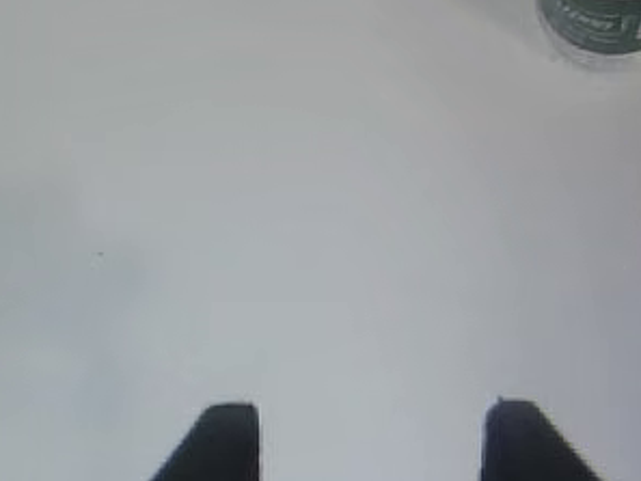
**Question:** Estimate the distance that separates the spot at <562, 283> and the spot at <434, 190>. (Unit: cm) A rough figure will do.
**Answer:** 6

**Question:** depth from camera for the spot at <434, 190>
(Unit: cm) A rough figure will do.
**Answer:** 44

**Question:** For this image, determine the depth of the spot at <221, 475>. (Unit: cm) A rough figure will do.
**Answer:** 10

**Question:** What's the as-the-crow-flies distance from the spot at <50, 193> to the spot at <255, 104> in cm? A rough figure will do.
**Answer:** 10

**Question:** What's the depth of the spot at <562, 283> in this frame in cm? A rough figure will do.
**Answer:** 43

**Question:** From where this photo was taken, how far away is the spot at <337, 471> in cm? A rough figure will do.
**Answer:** 43

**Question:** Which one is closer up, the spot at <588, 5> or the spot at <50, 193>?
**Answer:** spot at <588, 5>

